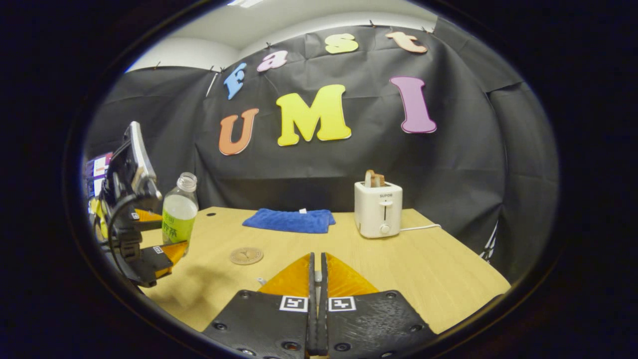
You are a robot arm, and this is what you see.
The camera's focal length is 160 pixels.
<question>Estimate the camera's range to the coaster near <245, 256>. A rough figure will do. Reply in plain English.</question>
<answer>About 36 centimeters.</answer>
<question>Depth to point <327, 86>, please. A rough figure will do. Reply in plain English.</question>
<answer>Looks like 63 centimeters.</answer>
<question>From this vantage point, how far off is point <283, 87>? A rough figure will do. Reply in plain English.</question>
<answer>72 centimeters from the camera.</answer>
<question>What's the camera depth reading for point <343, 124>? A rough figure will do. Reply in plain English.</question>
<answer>It's roughly 64 centimeters from the lens.</answer>
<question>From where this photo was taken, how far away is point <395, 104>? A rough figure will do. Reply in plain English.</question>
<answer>Around 53 centimeters.</answer>
